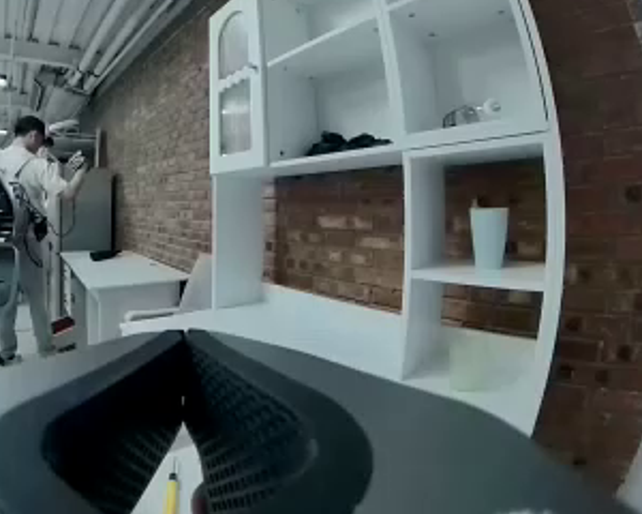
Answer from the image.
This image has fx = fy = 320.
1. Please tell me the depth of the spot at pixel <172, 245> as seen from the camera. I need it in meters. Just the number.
1.97
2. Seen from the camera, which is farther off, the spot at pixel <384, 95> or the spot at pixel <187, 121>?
spot at pixel <187, 121>
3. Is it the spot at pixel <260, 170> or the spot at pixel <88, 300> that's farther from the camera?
spot at pixel <88, 300>
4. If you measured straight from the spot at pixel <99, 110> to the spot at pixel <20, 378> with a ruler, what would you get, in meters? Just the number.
4.23
